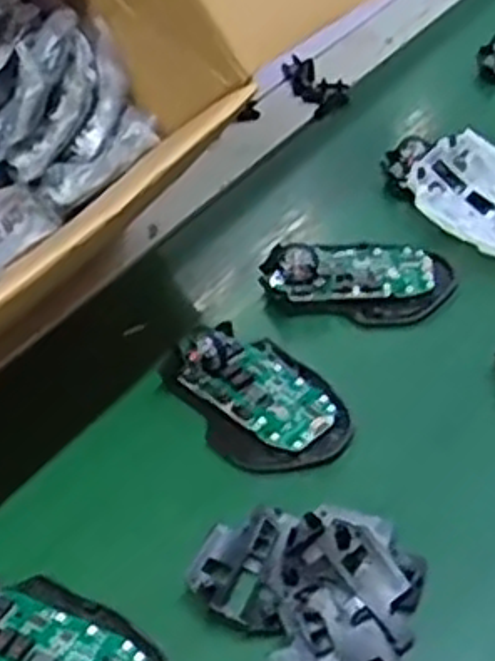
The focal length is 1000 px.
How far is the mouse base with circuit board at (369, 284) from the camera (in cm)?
62.0
